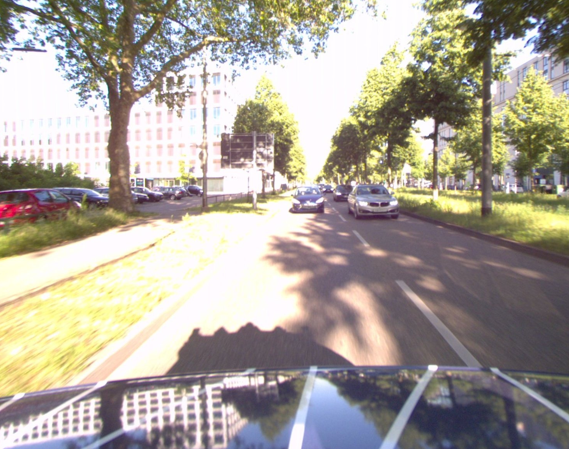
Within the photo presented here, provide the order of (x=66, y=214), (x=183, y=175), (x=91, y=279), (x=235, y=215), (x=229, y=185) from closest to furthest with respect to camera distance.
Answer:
(x=91, y=279) < (x=66, y=214) < (x=235, y=215) < (x=183, y=175) < (x=229, y=185)

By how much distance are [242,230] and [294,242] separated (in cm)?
227

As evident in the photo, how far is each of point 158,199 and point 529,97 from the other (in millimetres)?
32428

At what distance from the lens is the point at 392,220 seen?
1416 centimetres

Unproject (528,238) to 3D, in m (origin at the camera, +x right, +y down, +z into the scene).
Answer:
(5.59, 0.32, 7.63)

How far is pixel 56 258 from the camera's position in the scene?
773cm

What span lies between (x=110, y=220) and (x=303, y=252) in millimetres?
6823

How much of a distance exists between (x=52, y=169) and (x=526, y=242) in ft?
158

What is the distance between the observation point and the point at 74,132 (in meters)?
81.9

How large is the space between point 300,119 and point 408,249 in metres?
28.6

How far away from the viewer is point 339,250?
8590mm

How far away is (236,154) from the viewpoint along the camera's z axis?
20704 millimetres

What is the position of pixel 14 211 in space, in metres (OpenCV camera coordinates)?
(-8.46, -0.47, 11.93)

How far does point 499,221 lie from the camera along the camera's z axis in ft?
31.2

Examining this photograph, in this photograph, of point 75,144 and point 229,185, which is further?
point 75,144

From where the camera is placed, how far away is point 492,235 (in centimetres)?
863

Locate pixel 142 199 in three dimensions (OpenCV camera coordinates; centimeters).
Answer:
(-1185, -219, 3085)

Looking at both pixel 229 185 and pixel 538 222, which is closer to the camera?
pixel 538 222

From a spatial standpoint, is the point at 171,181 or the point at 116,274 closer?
the point at 116,274

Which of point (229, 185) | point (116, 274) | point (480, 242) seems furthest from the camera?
point (229, 185)

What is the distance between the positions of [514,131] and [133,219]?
27.8m

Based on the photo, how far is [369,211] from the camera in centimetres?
1530

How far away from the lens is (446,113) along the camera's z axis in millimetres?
13624
